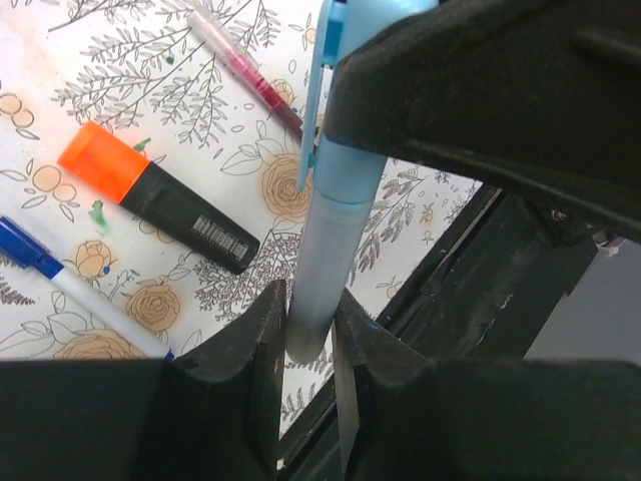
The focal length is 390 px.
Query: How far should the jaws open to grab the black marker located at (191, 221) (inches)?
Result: 1.0 in.
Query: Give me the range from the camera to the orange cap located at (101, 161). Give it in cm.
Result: 18.4 cm.
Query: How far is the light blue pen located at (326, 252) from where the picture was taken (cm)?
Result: 9.3 cm.
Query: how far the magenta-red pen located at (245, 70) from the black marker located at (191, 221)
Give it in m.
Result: 0.092 m.
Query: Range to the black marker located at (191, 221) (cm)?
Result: 20.4 cm.
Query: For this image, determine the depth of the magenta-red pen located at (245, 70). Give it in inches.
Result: 8.7 in.
